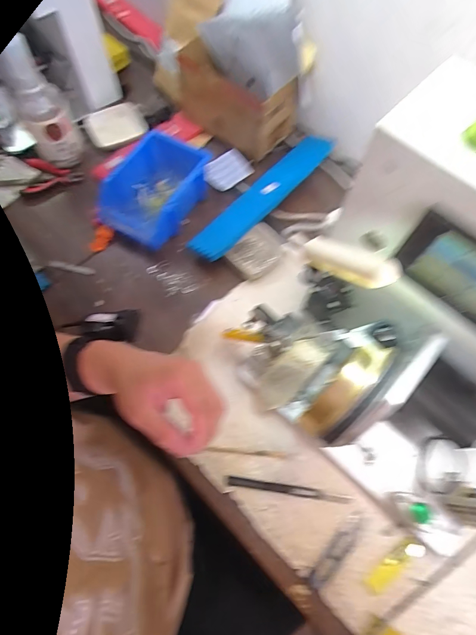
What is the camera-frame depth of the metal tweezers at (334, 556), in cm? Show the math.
Opposite edges: (362, 514), (312, 588)
True span across the line of sight ≈ 11.1 cm
Span in the image = √((362 - 312)² + (588 - 514)²) = 89 px
Focal length ≈ 360 px
Depth = focal length × true span / span in the image = 360 × 11.1 / 89 = 44.9 cm
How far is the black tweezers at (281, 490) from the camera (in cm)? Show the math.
Opposite edges: (226, 480), (352, 499)
True span across the line of sight ≈ 16.9 cm
Span in the image = √((352 - 226)² + (499 - 480)²) = 127 px
Depth = focal length × true span / span in the image = 360 × 16.9 / 127 = 47.9 cm
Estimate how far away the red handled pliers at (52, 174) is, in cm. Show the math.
Opposite edges: (21, 192), (83, 174)
True span across the line of sight ≈ 11.5 cm
Span in the image = √((83 - 21)² + (192 - 174)²) = 65 px
Depth = focal length × true span / span in the image = 360 × 11.5 / 65 = 63.7 cm
